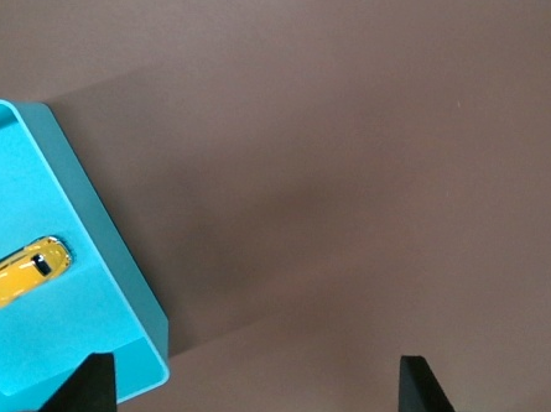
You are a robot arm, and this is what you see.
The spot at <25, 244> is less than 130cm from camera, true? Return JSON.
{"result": true}
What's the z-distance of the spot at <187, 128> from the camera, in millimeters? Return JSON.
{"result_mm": 531}
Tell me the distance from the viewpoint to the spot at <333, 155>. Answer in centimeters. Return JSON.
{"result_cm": 56.0}
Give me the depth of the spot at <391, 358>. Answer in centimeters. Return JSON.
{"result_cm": 65.7}
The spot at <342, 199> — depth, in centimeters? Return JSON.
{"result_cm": 57.9}
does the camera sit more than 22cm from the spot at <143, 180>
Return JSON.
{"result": true}
